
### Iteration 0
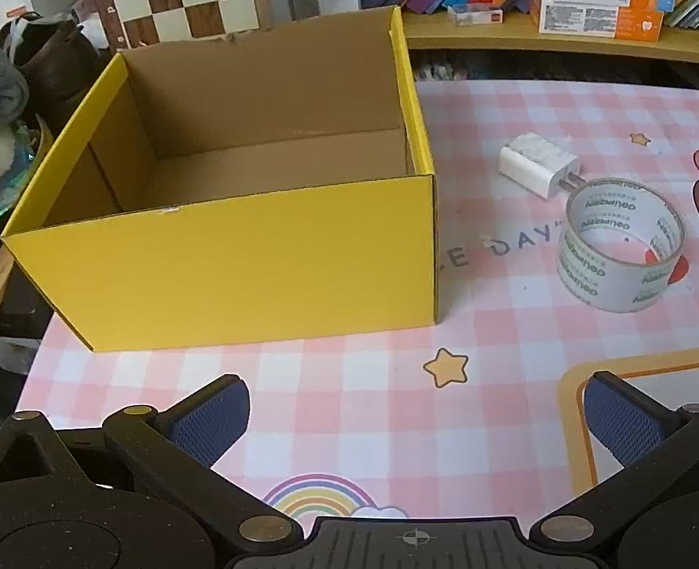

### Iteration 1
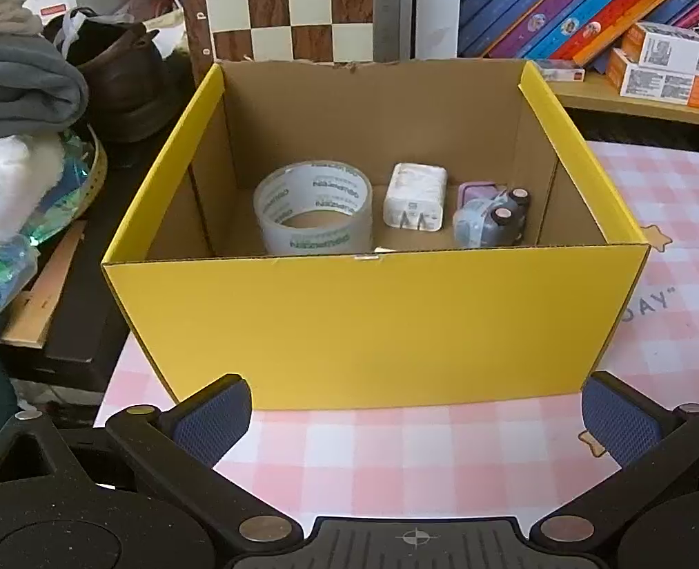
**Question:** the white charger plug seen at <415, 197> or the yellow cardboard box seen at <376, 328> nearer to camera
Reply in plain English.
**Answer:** Looking at the white charger plug seen at <415, 197> and the yellow cardboard box seen at <376, 328>, what sits nearer the lens is the yellow cardboard box.

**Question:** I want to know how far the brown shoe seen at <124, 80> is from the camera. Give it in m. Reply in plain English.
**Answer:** From the viewpoint of this photo, the brown shoe seen at <124, 80> is 0.370 m away.

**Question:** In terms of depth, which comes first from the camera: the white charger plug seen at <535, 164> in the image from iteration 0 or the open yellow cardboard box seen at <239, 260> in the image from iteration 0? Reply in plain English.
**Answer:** The nearer to the camera, of the white charger plug seen at <535, 164> in the image from iteration 0 and the open yellow cardboard box seen at <239, 260> in the image from iteration 0, is the open yellow cardboard box.

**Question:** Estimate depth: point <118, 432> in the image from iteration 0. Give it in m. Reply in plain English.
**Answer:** As far as I can tell, point <118, 432> in the image from iteration 0 is 0.089 m from the camera.

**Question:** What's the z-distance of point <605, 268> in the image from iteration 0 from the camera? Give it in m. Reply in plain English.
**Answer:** The distance between the lens and point <605, 268> in the image from iteration 0 is 0.274 m.

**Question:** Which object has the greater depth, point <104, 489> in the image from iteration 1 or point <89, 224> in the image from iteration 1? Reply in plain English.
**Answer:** Looking at point <104, 489> in the image from iteration 1 and point <89, 224> in the image from iteration 1, the one further back is point <89, 224> in the image from iteration 1.

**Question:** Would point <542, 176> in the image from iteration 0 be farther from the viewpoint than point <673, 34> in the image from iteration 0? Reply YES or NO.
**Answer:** NO.

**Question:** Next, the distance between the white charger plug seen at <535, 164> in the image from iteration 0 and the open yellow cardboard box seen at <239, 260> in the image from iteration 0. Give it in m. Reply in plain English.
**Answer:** As the crow flies, the white charger plug seen at <535, 164> in the image from iteration 0 to the open yellow cardboard box seen at <239, 260> in the image from iteration 0 is 0.228 m.

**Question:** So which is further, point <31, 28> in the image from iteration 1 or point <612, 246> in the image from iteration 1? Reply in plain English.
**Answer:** Of the pair point <31, 28> in the image from iteration 1 and point <612, 246> in the image from iteration 1, the one farther out is point <31, 28> in the image from iteration 1.

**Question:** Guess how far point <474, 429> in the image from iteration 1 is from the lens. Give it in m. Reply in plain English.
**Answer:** The image puts point <474, 429> in the image from iteration 1 at a depth of 0.271 m.

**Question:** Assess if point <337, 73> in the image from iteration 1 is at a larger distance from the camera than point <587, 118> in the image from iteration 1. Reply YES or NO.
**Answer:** NO.

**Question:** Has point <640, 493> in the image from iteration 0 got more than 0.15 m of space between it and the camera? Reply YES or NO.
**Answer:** NO.

